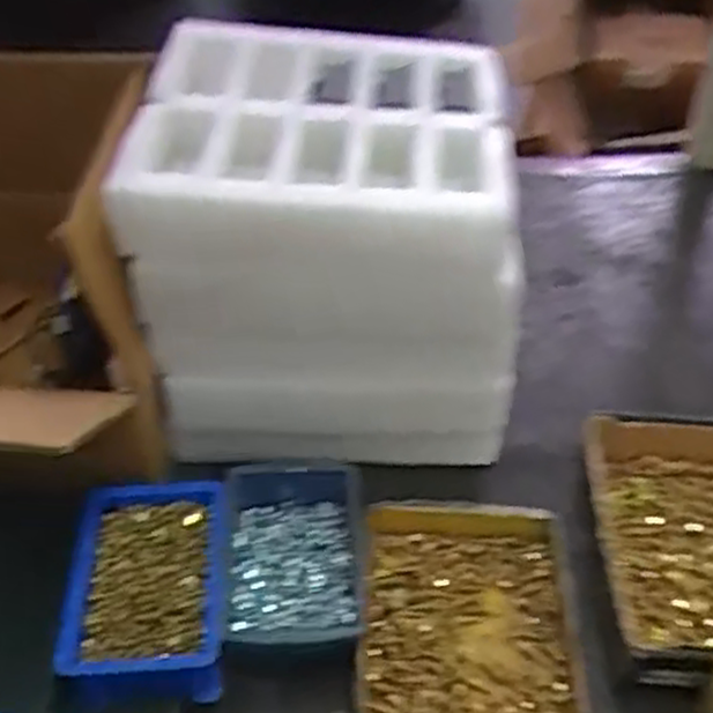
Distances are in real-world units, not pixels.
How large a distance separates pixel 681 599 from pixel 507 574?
119 mm

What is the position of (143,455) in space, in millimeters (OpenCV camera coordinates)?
(-151, 71, 644)

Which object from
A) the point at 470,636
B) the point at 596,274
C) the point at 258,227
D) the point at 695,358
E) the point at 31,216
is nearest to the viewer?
the point at 258,227

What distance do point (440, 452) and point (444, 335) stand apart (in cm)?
13.7

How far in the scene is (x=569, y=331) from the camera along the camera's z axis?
2.893 feet

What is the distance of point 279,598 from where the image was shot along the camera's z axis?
61.6cm

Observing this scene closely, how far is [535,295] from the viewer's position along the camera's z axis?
0.907 metres

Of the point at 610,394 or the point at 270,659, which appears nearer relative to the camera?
the point at 270,659

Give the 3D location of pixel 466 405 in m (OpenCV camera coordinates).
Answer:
(0.082, 0.036, 0.675)

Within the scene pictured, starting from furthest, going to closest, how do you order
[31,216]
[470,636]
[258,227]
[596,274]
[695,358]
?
[596,274], [695,358], [31,216], [470,636], [258,227]

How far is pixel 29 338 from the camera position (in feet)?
2.641

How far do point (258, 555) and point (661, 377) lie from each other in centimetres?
44.4

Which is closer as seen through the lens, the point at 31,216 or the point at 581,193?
the point at 31,216

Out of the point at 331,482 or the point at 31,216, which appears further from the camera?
the point at 31,216

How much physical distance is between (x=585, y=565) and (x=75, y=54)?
52.6 centimetres

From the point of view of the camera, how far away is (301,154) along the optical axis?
0.680 meters

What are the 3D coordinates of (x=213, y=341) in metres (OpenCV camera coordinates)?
(-0.099, -0.010, 0.626)

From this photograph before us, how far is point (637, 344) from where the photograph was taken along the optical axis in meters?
0.883

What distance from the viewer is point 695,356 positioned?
874 mm

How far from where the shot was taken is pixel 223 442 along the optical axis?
0.706 meters

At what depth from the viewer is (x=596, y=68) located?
1.671 metres

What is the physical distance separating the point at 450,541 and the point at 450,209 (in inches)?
9.76

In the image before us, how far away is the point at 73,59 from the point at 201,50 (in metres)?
0.097
